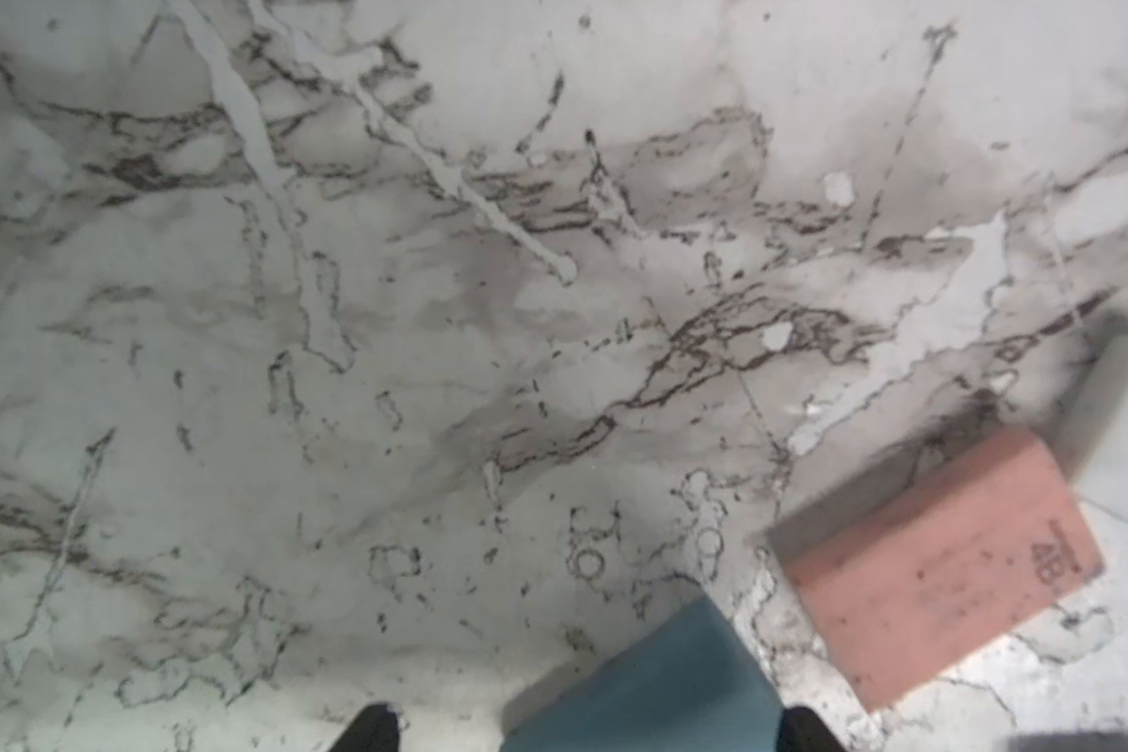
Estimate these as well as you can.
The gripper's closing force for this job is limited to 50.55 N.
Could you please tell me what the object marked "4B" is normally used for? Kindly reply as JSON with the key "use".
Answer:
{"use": "rubbing out pencil marks"}
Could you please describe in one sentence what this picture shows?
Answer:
A pink eraser marked "4B" lies on a marble-patterned surface near a partly visible blue block between dark gripper tips, with a pale object at the right edge.
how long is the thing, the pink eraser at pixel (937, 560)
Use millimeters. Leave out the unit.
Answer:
42
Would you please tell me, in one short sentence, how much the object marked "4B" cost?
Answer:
I'm sorry, but I can't tell its price from the photo.
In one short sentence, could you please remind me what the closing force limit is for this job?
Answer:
The closing force limit is 50.55 N.
